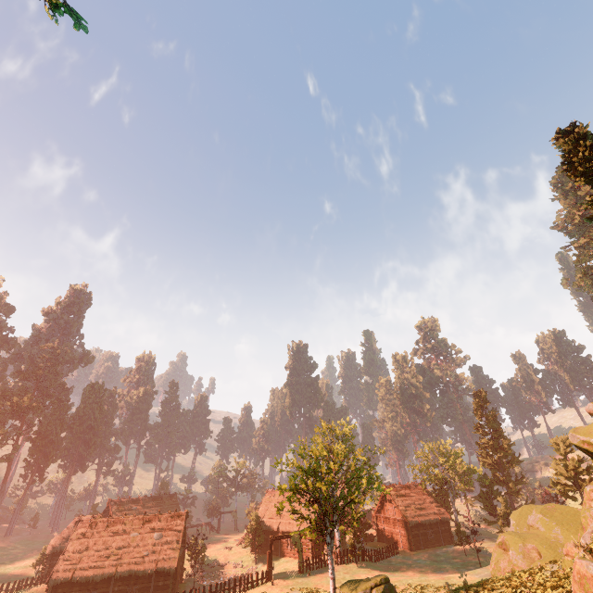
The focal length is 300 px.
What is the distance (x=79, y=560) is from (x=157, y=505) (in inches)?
967

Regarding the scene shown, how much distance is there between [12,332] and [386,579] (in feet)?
320

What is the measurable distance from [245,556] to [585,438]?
5033cm

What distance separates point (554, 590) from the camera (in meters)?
12.5

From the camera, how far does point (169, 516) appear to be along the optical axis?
3762 centimetres

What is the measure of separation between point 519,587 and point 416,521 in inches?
1385

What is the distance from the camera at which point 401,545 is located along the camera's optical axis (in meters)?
44.5

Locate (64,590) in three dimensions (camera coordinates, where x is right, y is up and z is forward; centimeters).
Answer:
(-2374, -3009, 3033)

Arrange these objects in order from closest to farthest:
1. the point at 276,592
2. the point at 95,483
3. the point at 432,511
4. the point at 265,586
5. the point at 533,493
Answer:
the point at 276,592, the point at 265,586, the point at 432,511, the point at 533,493, the point at 95,483

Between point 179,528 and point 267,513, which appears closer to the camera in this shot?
point 179,528

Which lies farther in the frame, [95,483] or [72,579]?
[95,483]

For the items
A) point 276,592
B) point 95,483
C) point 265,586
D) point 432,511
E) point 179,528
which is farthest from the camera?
point 95,483

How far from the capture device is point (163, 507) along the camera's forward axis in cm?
5481

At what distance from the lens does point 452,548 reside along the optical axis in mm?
43281

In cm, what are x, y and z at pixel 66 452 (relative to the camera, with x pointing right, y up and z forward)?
(-5145, -3488, 6625)

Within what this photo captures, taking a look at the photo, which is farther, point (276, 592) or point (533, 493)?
point (533, 493)

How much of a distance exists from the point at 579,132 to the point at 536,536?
28.7 metres

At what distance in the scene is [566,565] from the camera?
46.3ft

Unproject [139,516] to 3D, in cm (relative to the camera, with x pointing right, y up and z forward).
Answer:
(-1966, -2755, 3712)

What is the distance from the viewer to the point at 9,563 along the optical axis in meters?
43.8

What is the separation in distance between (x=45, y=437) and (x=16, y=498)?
2350cm

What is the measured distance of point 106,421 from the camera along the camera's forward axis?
79.4 metres

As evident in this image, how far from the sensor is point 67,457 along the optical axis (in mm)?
68688
